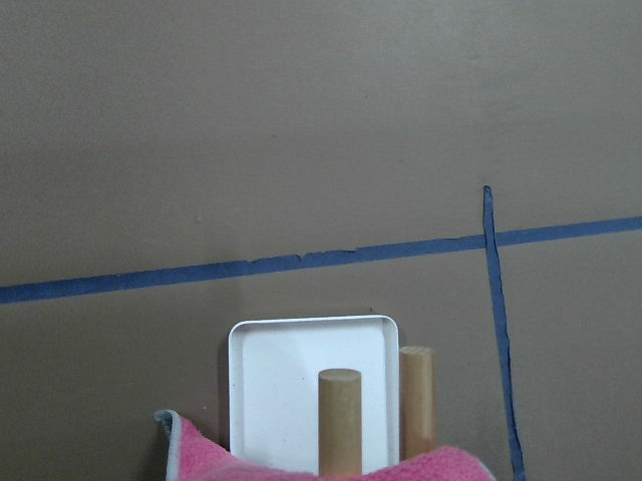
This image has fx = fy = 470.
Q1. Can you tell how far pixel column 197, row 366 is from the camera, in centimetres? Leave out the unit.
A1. 28.1

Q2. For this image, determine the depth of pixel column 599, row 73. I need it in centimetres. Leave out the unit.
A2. 35.1

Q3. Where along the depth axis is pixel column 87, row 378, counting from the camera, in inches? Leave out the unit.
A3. 10.6

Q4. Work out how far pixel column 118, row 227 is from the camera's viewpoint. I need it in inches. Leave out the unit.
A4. 10.8

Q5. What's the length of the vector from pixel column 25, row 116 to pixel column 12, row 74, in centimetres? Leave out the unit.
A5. 2.5

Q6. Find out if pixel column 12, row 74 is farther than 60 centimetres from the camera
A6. no

